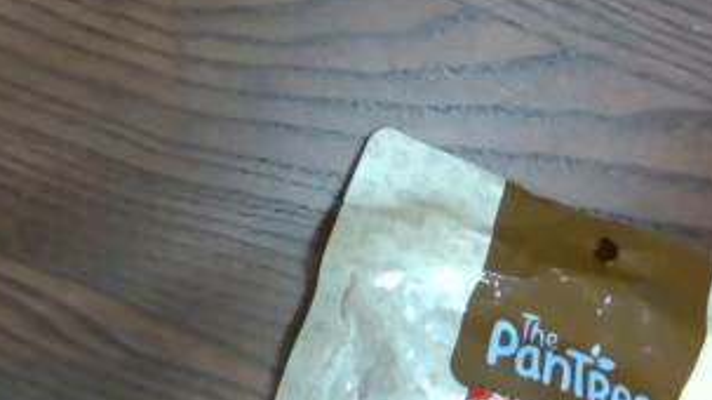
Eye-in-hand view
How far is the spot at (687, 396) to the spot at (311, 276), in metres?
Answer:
0.114 metres
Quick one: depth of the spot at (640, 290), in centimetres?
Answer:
24.4 centimetres
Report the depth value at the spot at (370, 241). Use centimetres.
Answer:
23.2 centimetres
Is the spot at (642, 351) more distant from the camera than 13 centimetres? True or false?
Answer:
true
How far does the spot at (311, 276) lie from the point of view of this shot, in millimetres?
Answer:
238 millimetres
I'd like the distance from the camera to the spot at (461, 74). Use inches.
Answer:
9.7 inches
